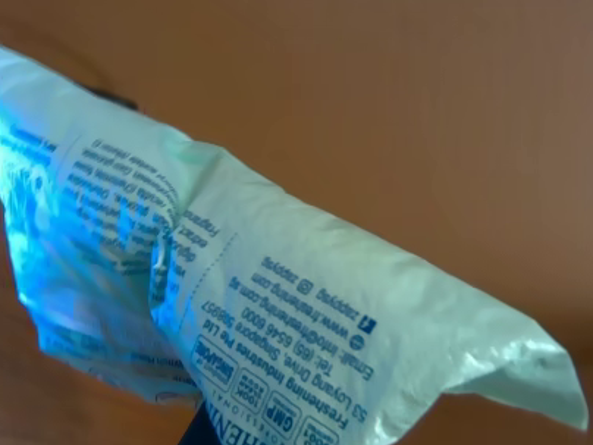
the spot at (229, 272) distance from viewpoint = 73 millimeters
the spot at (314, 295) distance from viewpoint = 70 millimeters
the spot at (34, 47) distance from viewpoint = 223 millimeters
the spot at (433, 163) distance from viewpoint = 292 millimeters
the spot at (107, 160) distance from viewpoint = 83 millimeters
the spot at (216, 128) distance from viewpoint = 272 millimeters
